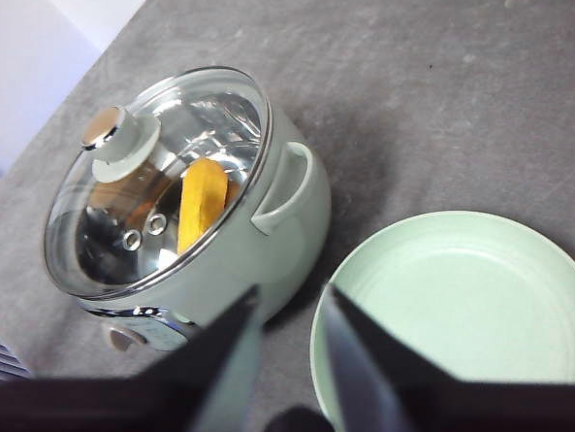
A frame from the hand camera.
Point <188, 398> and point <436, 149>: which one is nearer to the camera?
Point <188, 398>

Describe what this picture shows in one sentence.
A pale green electric pot with a glass lid and a yellow object inside sits on a grey surface beside a pale green plate, with blurry gripper fingers in the foreground.

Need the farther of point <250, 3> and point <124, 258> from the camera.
Point <250, 3>

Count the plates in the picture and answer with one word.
One

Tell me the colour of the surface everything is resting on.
Dark grey

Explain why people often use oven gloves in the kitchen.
They protect hands from burns when handling hot dishes.

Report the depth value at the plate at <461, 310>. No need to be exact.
Approximately 0.33 m

